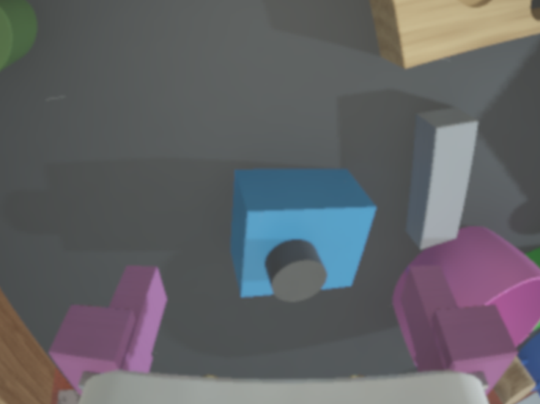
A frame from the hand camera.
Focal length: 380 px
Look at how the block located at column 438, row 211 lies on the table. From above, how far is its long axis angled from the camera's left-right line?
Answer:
82°
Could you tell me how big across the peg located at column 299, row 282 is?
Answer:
2.7 cm
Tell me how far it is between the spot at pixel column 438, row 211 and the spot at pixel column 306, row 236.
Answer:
9.5 cm
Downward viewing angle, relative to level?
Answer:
54°
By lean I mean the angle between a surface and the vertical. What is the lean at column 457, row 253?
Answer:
9°
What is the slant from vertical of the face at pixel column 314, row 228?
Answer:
90°
